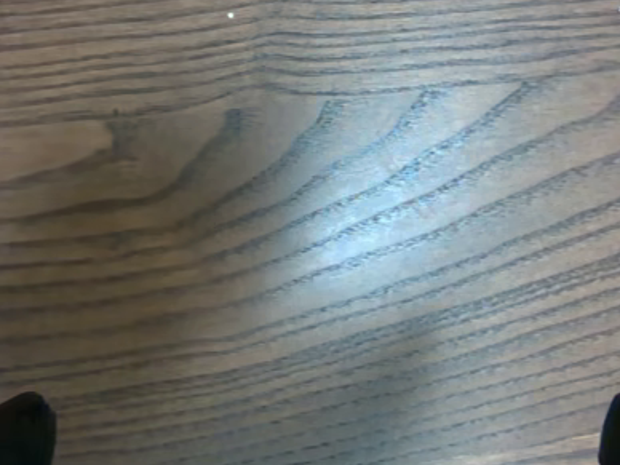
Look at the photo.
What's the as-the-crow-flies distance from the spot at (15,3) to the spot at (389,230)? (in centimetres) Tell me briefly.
About 13.2 centimetres apart.
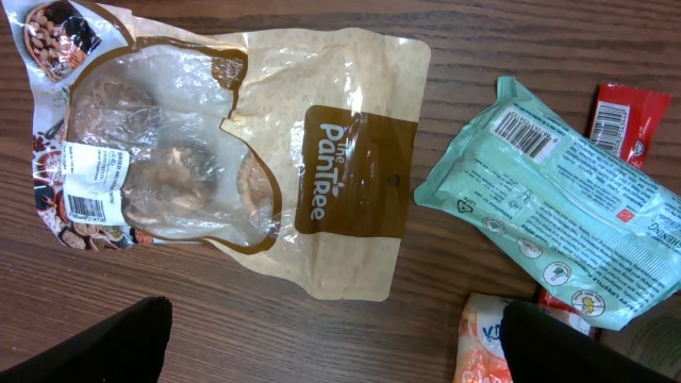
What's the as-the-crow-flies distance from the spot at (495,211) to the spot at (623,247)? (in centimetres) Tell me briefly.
About 5.7 centimetres apart.
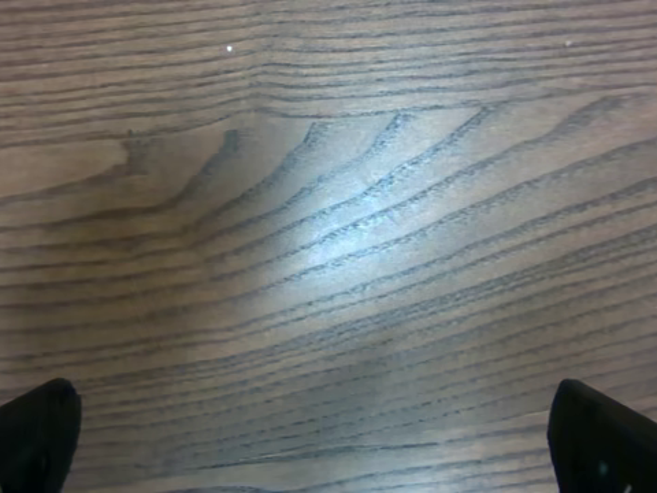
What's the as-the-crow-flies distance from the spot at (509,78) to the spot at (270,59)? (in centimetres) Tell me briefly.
About 9.0 centimetres apart.
